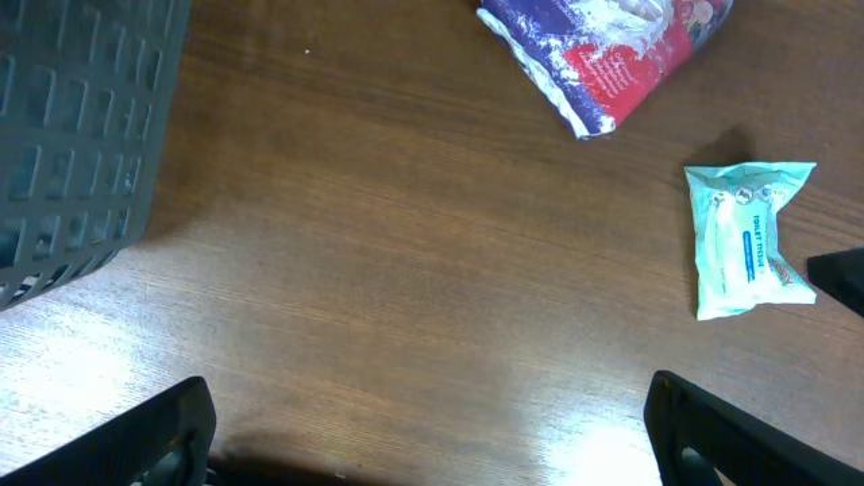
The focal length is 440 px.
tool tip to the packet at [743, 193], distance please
About 34.0 centimetres
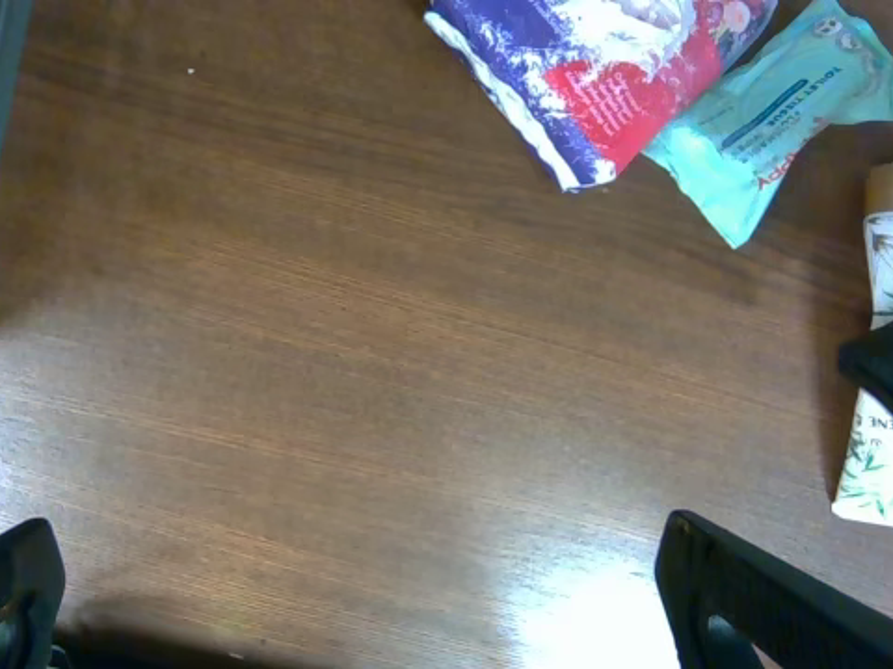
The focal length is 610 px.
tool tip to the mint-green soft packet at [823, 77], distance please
About 35.5 centimetres
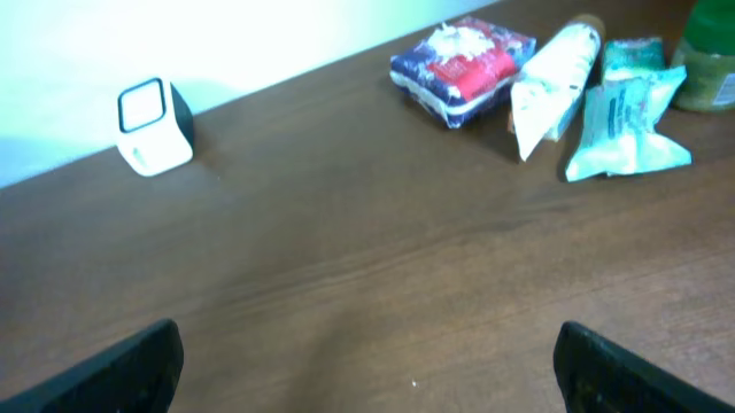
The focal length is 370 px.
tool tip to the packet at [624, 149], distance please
About 31.5 centimetres
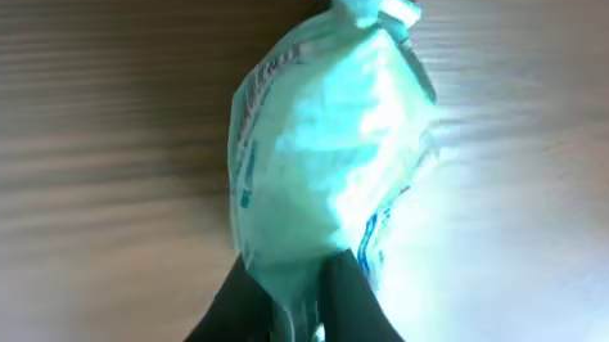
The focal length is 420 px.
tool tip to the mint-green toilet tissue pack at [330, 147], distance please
About 3.2 centimetres
